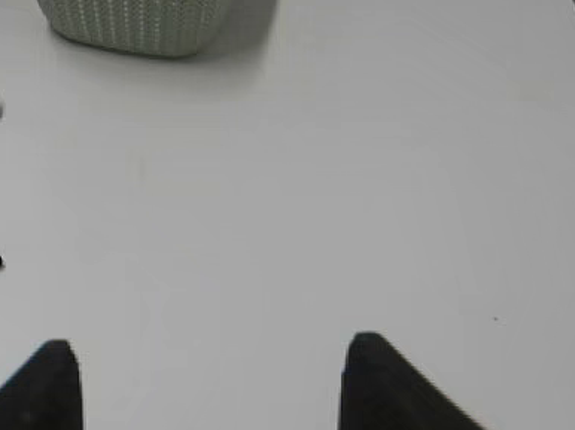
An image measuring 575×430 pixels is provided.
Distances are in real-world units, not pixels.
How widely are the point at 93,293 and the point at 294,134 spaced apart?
17.5cm

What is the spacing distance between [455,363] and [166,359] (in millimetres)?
152

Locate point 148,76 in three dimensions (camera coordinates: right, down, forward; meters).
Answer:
(-0.095, -0.094, 0.495)

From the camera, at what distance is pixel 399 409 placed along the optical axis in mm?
93

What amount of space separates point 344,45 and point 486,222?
175mm

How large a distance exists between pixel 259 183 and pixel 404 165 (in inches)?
3.82

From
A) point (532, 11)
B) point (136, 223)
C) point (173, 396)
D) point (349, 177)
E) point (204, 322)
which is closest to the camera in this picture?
point (173, 396)

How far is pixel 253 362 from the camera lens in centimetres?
37.2

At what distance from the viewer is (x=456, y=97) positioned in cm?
52.9

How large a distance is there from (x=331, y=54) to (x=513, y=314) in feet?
0.75

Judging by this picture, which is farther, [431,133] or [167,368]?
[431,133]

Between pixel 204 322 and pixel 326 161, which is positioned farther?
pixel 326 161

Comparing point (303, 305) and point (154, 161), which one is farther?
point (154, 161)

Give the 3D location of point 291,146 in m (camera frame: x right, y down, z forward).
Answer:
(0.002, -0.044, 0.474)

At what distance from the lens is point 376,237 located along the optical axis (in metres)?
0.44

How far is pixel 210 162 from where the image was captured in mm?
455

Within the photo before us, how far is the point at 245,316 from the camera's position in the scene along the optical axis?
389 millimetres

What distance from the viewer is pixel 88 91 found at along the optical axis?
0.48m

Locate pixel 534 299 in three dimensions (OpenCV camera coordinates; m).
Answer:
(0.139, 0.048, 0.428)

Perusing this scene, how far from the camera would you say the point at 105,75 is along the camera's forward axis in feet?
1.61

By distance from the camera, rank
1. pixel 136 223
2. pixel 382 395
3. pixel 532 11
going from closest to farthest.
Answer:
1. pixel 382 395
2. pixel 136 223
3. pixel 532 11

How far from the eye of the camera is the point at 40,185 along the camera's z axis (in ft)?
1.39

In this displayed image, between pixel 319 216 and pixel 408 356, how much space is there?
100mm
